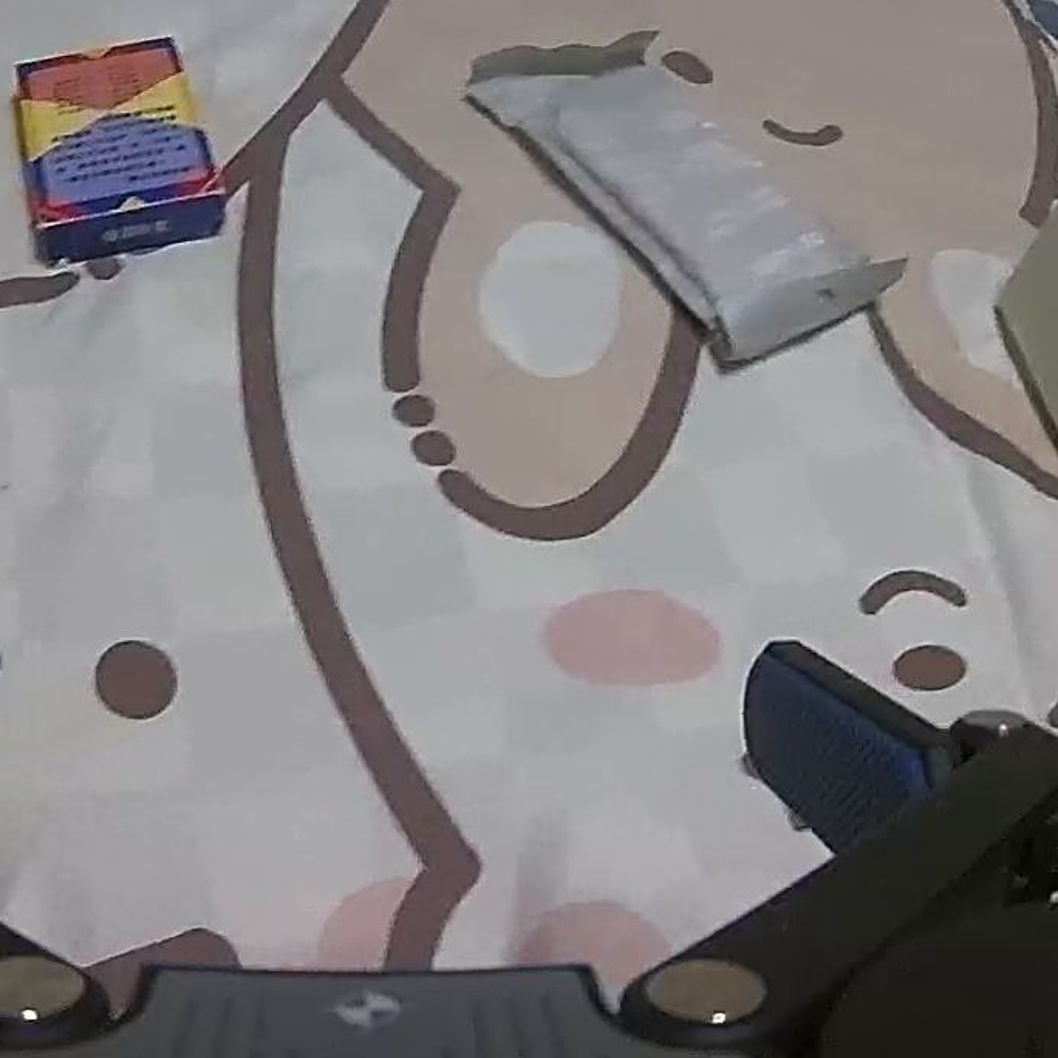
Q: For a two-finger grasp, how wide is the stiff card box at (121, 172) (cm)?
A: 6.0cm.
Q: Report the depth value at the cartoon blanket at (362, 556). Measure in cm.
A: 29.7cm.
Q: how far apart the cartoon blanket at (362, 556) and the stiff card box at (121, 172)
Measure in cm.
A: 14.8cm.
